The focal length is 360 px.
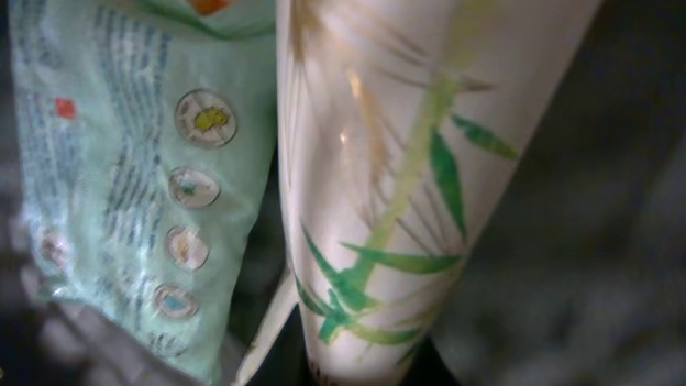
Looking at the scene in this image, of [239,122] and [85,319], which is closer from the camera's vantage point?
[239,122]

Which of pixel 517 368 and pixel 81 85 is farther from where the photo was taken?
pixel 517 368

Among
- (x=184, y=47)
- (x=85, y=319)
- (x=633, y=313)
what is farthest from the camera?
(x=85, y=319)

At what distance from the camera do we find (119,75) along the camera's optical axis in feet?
0.25

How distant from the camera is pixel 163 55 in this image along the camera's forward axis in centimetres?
7.4

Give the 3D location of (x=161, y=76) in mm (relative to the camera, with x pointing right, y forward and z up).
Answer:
(-38, 75, 25)

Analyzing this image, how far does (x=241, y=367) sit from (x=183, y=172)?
3.29 inches

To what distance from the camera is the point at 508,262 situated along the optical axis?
0.10 m

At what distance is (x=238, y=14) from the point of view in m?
0.07

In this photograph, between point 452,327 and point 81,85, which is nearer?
point 81,85

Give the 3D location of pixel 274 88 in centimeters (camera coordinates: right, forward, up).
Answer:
(-1.5, 8.1, 2.4)

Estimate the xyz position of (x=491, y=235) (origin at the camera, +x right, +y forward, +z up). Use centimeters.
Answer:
(4.2, 10.1, -1.2)

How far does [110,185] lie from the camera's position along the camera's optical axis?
0.303 ft

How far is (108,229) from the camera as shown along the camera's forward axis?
0.10 meters

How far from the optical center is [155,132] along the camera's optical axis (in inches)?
3.21

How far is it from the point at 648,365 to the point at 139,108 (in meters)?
0.15

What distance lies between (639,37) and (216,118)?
98 millimetres

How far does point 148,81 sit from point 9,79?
8.3 cm

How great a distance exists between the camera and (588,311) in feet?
0.33

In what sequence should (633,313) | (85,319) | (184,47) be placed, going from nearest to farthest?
(184,47) < (633,313) < (85,319)

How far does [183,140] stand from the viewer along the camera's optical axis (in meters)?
0.08

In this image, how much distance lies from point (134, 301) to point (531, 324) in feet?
0.39

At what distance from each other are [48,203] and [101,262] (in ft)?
0.07
